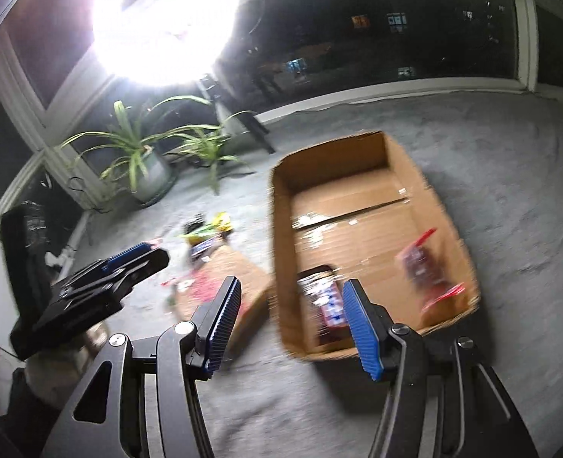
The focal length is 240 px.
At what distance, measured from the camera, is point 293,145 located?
443 mm

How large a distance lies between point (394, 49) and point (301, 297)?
0.554m

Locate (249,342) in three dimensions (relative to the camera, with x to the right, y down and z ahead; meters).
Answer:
(-0.038, 0.131, 0.247)

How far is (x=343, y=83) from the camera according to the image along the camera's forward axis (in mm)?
472

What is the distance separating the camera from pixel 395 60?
1.299 feet

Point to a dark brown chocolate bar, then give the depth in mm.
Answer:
(324,293), 222 mm

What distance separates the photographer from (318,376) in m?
0.200

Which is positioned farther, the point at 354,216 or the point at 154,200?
the point at 154,200

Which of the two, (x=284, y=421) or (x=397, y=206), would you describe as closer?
(x=284, y=421)

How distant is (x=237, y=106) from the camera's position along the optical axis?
397mm

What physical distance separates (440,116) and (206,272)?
49.6 cm

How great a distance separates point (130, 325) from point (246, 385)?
253mm

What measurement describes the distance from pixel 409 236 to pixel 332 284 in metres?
0.111

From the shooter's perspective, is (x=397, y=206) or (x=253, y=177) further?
(x=253, y=177)

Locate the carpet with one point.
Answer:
[517, 172]

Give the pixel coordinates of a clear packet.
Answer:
(427, 273)

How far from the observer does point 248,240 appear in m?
0.339

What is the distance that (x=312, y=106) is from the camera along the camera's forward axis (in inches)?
19.89

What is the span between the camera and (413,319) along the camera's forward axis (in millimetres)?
192

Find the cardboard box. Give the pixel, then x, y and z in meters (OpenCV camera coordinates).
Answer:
(284, 195), at (0.004, -0.047, 0.326)

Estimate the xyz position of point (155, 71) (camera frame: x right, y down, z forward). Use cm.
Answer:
(-22.7, -27.8, 30.4)
